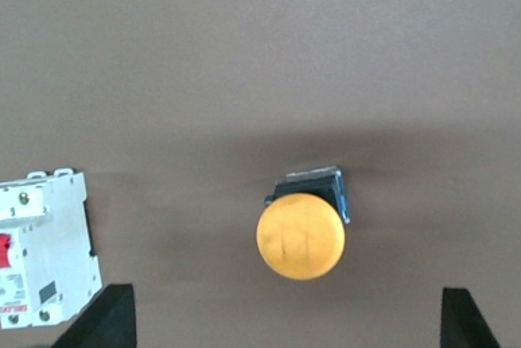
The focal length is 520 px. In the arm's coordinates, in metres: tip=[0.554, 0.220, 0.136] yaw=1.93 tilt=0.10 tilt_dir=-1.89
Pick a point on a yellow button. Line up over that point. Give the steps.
Yellow button: at (300, 234)
Going straight down, the gripper lands at: (313, 237)
Gap right in the picture ≈ -0.006 m
Gap up in the picture ≈ 0.002 m
Picture right, in the arm's axes = (cos(yaw), sin(yaw)) = (cos(1.93), sin(1.93)) = (-0.352, 0.936)
Picture up, in the arm's axes = (-sin(yaw), cos(yaw)) = (-0.936, -0.352)
Move = gap right × picture right + gap up × picture up = -0.006 × (-0.352, 0.936) + 0.002 × (-0.936, -0.352) = (0.000, -0.006) m
New position = tip + move = (0.554, 0.220) + (0.000, -0.006) = (0.554, 0.214) m
Distance to move = √(0.000² + (-0.006)²) = 0.006 m
Lined up before moving (within 0.02 m)? 0.006 < 0.02, so yes
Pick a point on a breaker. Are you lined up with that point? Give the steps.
Breaker: at (22, 247)
Going straight down, the gripper lands at: (313, 237)
Gap right in the picture ≈ -0.145 m
Gap up in the picture ≈ -0.011 m
Picture right, in the arm's axes = (cos(yaw), sin(yaw)) = (cos(1.93), sin(1.93)) = (-0.352, 0.936)
Picture up, in the arm's axes = (-sin(yaw), cos(yaw)) = (-0.936, -0.352)
Move = gap right × picture right + gap up × picture up = -0.145 × (-0.352, 0.936) + (-0.011) × (-0.936, -0.352) = (0.061, -0.132) m
New position = tip + move = (0.554, 0.220) + (0.061, -0.132) = (0.615, 0.088) m
Distance to move = √(0.061² + (-0.132)²) = 0.145 m
Lined up (within 0.02 m)? 0.145 ≥ 0.02, so no
